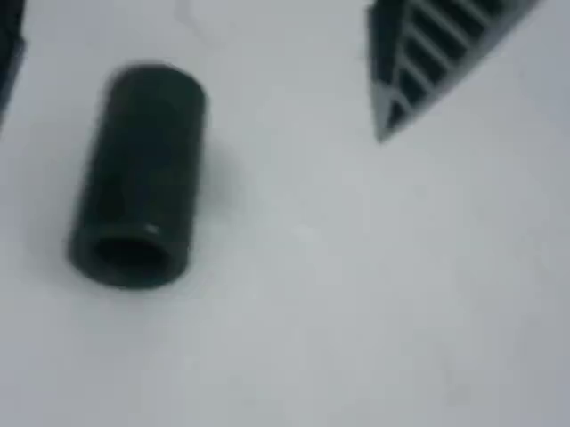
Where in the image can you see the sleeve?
(138, 182)

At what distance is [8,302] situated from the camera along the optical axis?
0.570ft

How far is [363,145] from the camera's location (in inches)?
5.17
